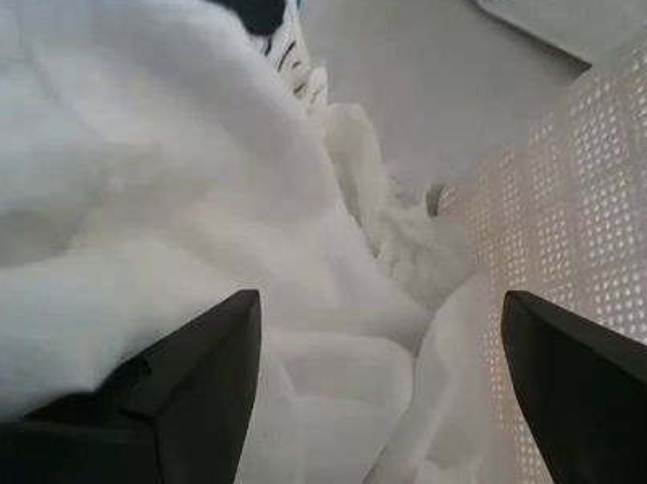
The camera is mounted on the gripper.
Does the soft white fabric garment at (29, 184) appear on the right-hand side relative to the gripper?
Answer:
No
